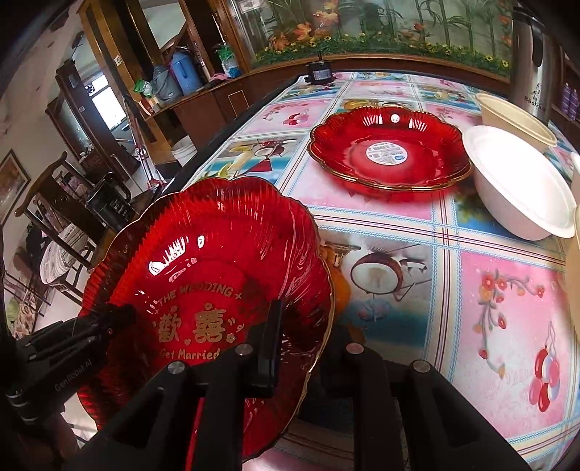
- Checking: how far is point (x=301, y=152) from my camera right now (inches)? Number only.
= 9.4
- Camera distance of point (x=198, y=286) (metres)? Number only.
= 0.161
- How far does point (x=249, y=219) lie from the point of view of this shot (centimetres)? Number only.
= 16.0
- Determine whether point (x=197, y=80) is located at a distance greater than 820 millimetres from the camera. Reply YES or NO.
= YES
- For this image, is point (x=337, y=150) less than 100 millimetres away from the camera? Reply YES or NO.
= NO
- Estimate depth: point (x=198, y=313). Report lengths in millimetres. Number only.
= 147
